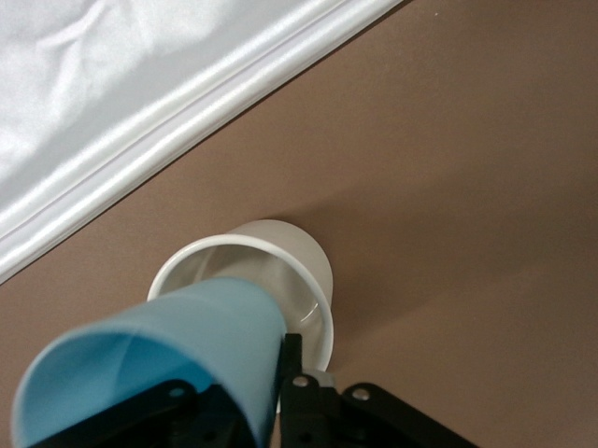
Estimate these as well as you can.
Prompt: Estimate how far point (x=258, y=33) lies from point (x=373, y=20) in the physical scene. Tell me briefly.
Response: Between point (x=373, y=20) and point (x=258, y=33), the distance is 0.072 m.

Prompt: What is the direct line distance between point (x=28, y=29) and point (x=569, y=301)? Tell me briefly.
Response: The actual distance between point (x=28, y=29) and point (x=569, y=301) is close to 0.408 m.

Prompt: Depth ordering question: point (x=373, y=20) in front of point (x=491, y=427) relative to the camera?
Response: yes

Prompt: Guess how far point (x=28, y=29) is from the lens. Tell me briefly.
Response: The z-distance from the camera to point (x=28, y=29) is 0.248 m.

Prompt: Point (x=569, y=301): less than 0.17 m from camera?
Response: no

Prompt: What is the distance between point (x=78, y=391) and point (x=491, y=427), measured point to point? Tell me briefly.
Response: In the real scene, point (x=78, y=391) and point (x=491, y=427) are separated by 0.264 m, point to point.

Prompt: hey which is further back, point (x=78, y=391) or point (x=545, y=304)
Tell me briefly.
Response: Of the two, point (x=78, y=391) and point (x=545, y=304), the farther is point (x=545, y=304).

